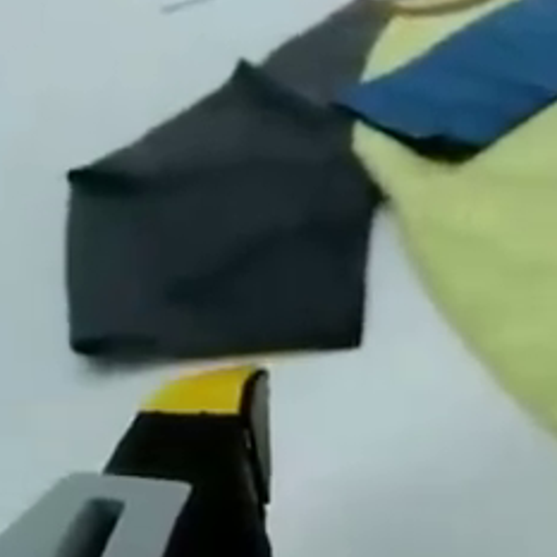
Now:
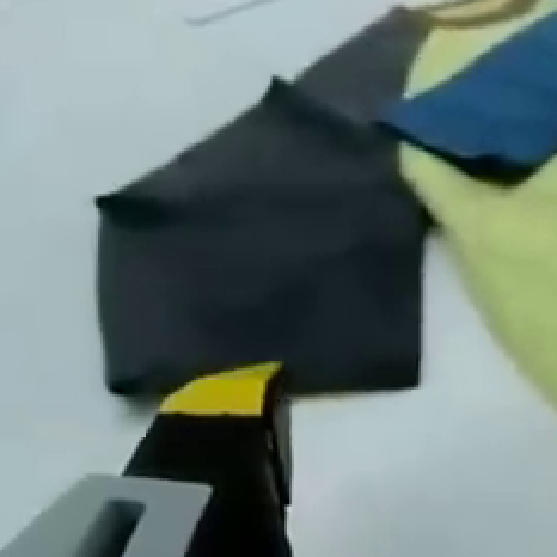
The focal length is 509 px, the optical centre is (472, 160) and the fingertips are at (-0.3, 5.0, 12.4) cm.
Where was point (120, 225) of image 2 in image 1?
[90, 196]
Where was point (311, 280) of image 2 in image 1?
[266, 250]
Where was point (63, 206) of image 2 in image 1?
[35, 183]
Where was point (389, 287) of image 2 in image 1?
[337, 257]
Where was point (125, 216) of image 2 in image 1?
[95, 187]
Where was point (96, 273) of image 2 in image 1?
[65, 242]
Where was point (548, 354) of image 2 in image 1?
[490, 325]
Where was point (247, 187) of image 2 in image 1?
[210, 163]
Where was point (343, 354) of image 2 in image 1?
[290, 319]
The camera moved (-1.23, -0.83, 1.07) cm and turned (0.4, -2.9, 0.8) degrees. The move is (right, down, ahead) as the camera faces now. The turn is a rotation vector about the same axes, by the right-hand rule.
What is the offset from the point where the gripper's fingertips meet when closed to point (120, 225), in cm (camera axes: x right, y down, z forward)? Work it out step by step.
Same point in image 1: (90, 196)
Lens distortion: too large to triangulate
Estimated depth ≈ 21.0 cm
Right of the camera ≈ -17.7 cm
Down from the camera ≈ 3.3 cm
From the fingertips = (right, down, depth) - fingertips = (-17.7, 3.3, 21.0) - (-0.3, 5.0, 12.4) = (-17.4, -1.7, 8.6) cm
Between the fingers? no
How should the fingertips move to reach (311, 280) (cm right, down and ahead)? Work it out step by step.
Same point in image 1: (266, 250)
Lens distortion: large, but it has little effect on this depth
Corrected for the turn = (266, 250) rotated by (-0.4, 2.9, -0.8) degrees = (296, 255)
Parallax in y = 255 - 280 = -25 px
Pixels from centre = 255 - 160 = 95 px
Depth = (focal length * move down - pixels from centre * move ahead) / parallax = (509 * (-0.83) - 95 * 1.07) / (-25) = (-422.47 - 101.65) / (-25) = -524.12 / (-25) = 21.0 cm
Right of the camera ≈ -7.0 cm
Down from the camera ≈ 5.3 cm
From the fingertips = (right, down, depth) - fingertips = (-7.0, 5.3, 21.0) - (-0.3, 5.0, 12.4) = (-6.7, 0.3, 8.6) cm
Between the fingers? no
